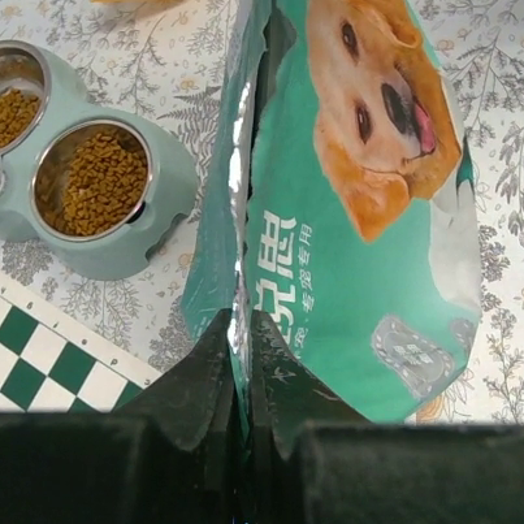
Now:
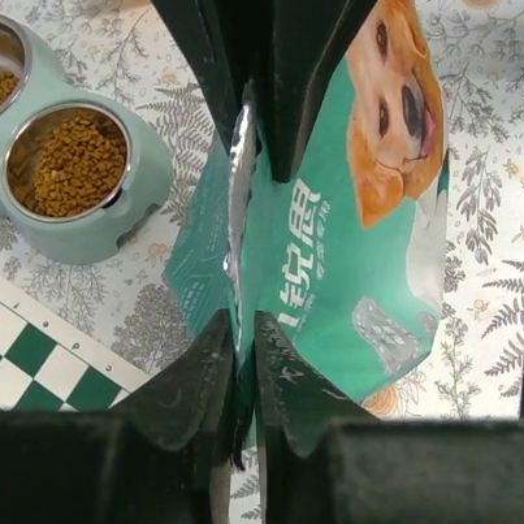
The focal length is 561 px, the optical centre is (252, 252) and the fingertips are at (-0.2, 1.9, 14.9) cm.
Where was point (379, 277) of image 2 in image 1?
[398, 289]
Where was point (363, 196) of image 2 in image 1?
[356, 209]
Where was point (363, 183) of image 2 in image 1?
[353, 196]
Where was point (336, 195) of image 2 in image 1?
[318, 215]
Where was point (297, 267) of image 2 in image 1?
[273, 303]
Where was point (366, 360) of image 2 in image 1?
[388, 389]
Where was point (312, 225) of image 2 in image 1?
[291, 254]
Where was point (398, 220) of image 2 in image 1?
[409, 225]
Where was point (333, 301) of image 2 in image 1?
[341, 327]
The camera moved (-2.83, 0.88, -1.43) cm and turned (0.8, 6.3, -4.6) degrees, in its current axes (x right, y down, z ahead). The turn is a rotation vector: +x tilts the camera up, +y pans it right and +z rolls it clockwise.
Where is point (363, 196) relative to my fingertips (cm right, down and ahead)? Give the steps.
Match in image 1: (356, 209)
Lens distortion: small
Without the rotation = (356, 209) rotated by (-0.8, -6.3, 4.6) degrees = (296, 223)
Shift in x = 296 - 363 = -67 px
Pixels from centre = 296 - 252 = 44 px
Depth = (focal length · move right - pixels from centre · move ahead) / shift = (561 · (-2.83) - 44 · (-1.43)) / (-67) = (-1587.63 - (-62.92)) / (-67) = -1524.71 / (-67) = 22.8 cm
Right of the camera = (x - centre x) · depth / focal length = (363 - 252) · 22.8 / 561 = 4.5 cm
Down from the camera = (y - centre y) · depth / focal length = (196 - 252) · 22.8 / 561 = -2.3 cm
From the fingertips = (right, down, depth) - fingertips = (4.5, -2.3, 22.8) - (-0.2, 1.9, 14.9) = (4.7, -4.2, 7.9) cm
Is that point where the fingertips would close? no
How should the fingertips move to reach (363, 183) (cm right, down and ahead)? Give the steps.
Match in image 1: (353, 196)
Lens distortion: small
Without the rotation = (353, 196) rotated by (-0.8, -6.3, 4.6) degrees = (294, 210)
Shift in x = 294 - 363 = -69 px
Pixels from centre = 294 - 252 = 42 px
Depth = (focal length · move right - pixels from centre · move ahead) / shift = (561 · (-2.83) - 42 · (-1.43)) / (-69) = (-1587.63 - (-60.06)) / (-69) = -1527.57 / (-69) = 22.1 cm
Right of the camera = (x - centre x) · depth / focal length = (363 - 252) · 22.1 / 561 = 4.4 cm
Down from the camera = (y - centre y) · depth / focal length = (183 - 252) · 22.1 / 561 = -2.7 cm
From the fingertips = (right, down, depth) - fingertips = (4.4, -2.7, 22.1) - (-0.2, 1.9, 14.9) = (4.6, -4.6, 7.2) cm
Is that point where the fingertips would close? no
